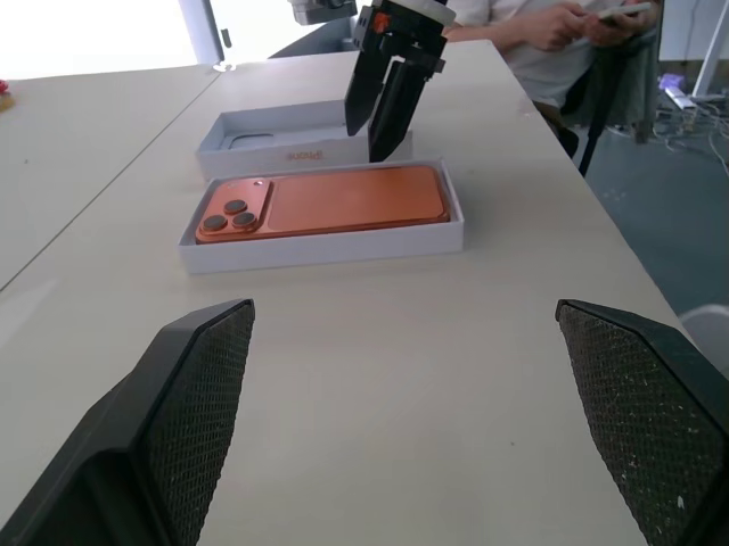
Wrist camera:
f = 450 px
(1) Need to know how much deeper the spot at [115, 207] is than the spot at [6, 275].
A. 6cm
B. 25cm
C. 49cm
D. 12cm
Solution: A
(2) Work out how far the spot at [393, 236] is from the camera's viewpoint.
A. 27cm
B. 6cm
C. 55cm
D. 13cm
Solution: A
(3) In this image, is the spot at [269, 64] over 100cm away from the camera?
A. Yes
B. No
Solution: B
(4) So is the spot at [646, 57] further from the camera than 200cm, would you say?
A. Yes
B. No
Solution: B
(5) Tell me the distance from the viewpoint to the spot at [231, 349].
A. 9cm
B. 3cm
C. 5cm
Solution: A
